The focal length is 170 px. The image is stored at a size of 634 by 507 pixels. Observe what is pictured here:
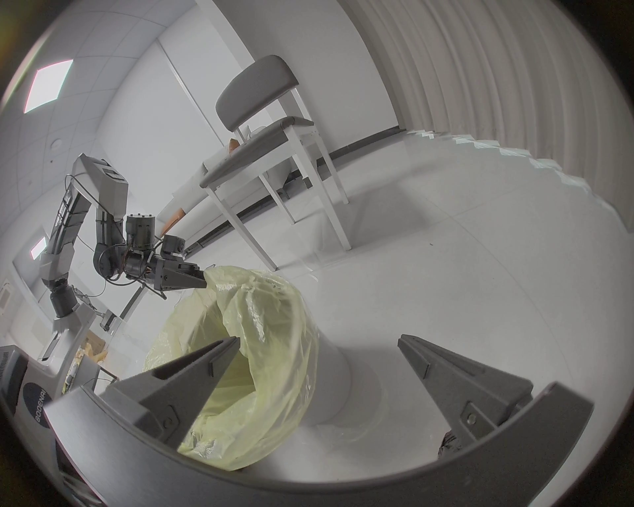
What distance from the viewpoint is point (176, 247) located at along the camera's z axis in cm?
25.1

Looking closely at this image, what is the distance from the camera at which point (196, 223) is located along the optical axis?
4.910 feet

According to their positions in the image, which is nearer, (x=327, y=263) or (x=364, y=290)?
(x=364, y=290)

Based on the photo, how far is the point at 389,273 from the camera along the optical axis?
1.429ft

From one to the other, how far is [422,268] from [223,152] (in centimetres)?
206.7

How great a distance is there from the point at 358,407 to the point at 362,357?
0.100 meters

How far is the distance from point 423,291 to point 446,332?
4.34 inches

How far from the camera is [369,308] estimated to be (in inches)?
15.43

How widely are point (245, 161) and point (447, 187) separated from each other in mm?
752

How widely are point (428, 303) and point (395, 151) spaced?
4.364ft

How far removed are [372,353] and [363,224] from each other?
1.568ft

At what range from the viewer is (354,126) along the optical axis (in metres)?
1.672

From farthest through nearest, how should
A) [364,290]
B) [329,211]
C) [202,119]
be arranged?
[202,119] > [329,211] > [364,290]

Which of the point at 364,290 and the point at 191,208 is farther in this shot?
the point at 191,208

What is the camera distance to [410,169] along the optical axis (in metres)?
0.830

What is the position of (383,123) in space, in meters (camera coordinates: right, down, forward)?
(0.796, -1.540, 1.638)

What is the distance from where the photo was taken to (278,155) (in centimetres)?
40.8

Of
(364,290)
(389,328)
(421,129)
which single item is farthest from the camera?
(421,129)

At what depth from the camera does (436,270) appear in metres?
0.368

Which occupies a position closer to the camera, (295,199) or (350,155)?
(295,199)

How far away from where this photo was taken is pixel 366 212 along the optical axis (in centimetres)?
70.7

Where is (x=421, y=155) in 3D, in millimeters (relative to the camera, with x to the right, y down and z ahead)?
(689, -641, 911)

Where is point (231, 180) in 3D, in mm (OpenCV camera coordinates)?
(-255, -222, 459)
